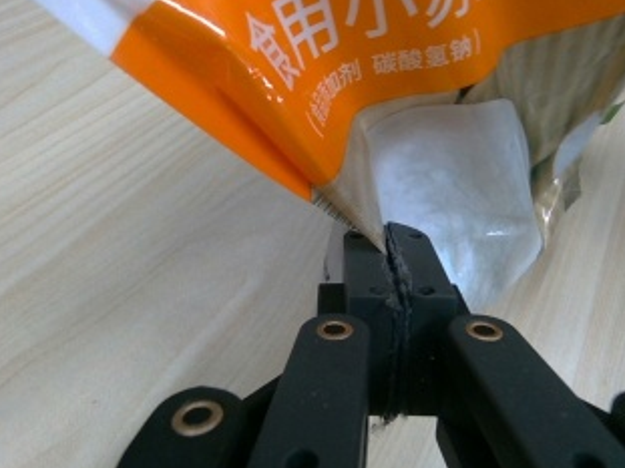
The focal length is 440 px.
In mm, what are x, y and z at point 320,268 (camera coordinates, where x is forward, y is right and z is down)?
(172, 4, 13)

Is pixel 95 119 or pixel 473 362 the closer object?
pixel 473 362

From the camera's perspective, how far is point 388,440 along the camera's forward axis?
14.0 centimetres

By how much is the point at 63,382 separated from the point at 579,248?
21.1cm

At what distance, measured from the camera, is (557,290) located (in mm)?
179

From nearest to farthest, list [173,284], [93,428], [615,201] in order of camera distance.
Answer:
[93,428]
[173,284]
[615,201]

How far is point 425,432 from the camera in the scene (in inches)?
5.56

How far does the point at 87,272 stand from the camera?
0.162 meters

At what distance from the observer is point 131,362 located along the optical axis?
0.146 metres

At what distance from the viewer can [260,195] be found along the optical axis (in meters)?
0.189

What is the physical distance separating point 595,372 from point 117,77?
0.819ft

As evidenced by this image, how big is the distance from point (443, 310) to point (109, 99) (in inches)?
7.64

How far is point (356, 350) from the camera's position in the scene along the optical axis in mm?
66

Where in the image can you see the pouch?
(400, 53)

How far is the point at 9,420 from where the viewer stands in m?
0.134

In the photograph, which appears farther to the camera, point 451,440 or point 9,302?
point 9,302

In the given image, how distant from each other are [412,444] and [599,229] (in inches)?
5.57

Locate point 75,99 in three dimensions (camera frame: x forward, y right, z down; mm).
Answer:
(208, -109, -62)
